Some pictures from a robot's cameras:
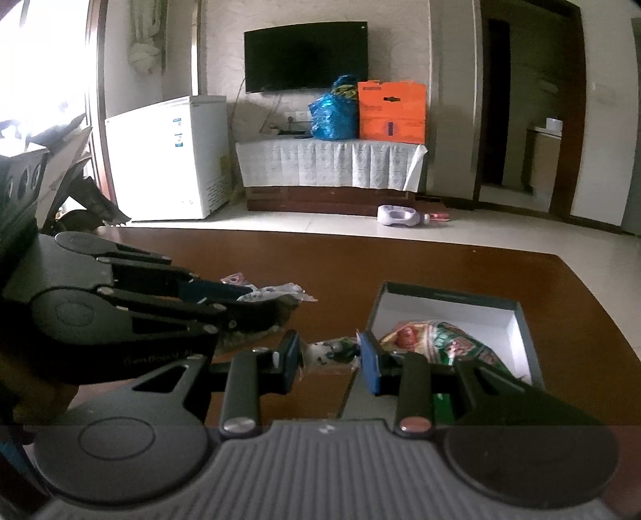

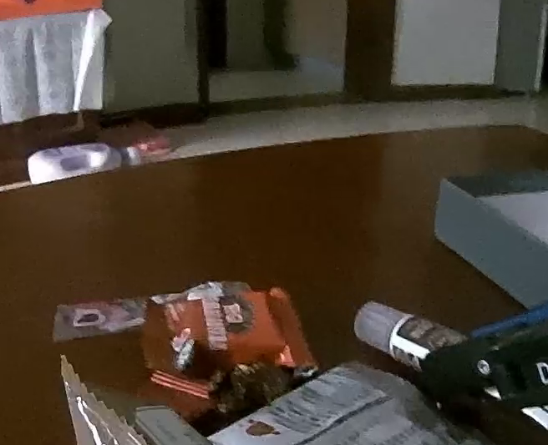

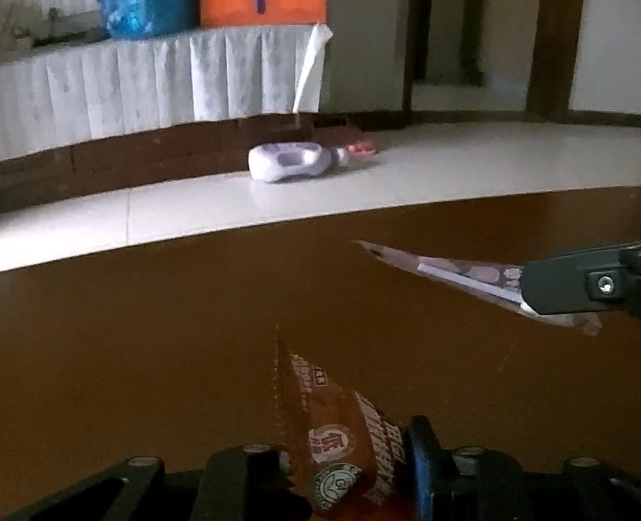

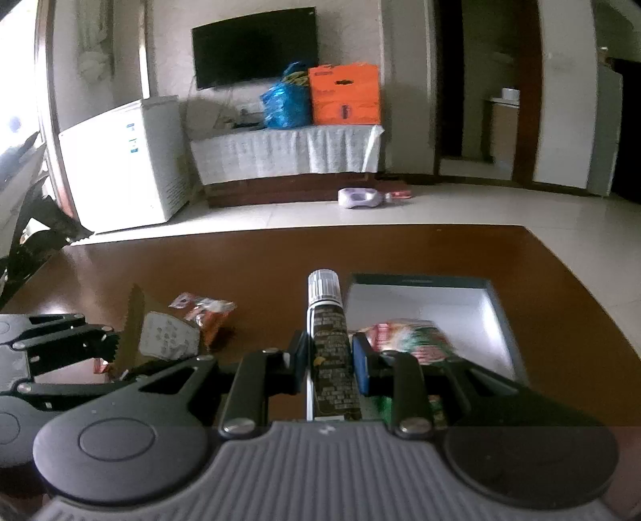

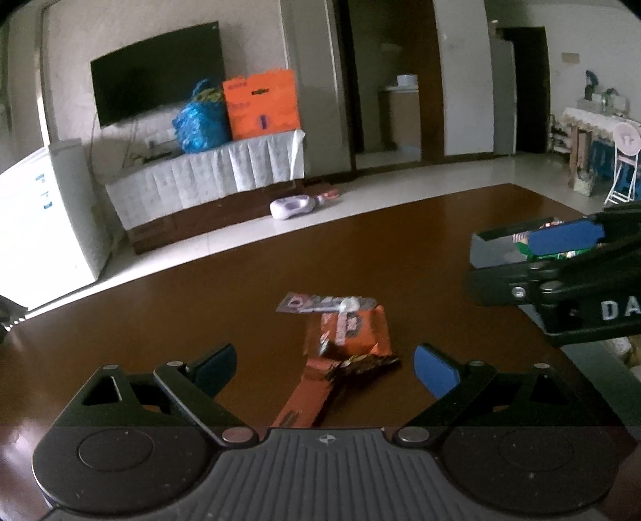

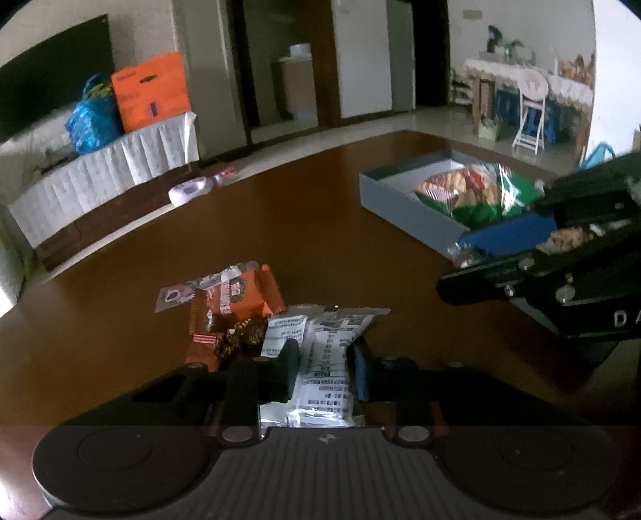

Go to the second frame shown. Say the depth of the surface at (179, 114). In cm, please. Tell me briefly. The camera is 245 cm from the surface at (179, 114).
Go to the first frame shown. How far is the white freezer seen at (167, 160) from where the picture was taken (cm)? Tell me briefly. Close to 175 cm.
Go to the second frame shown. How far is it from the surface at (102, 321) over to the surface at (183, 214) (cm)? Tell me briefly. Best guess: 14 cm.
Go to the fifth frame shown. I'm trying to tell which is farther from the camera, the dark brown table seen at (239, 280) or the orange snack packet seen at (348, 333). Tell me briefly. The more distant is the dark brown table.
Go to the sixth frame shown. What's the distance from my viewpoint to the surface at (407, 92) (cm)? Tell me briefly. The surface at (407, 92) sits about 319 cm away.
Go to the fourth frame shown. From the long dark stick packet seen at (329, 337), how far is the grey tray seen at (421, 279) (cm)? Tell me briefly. About 23 cm, straight-line.
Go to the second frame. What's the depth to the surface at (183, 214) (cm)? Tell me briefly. The surface at (183, 214) sits about 42 cm away.
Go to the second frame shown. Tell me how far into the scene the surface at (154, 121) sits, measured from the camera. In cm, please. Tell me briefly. Estimated at 240 cm.
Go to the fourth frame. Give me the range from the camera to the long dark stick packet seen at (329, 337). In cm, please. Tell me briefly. It's roughly 14 cm from the lens.
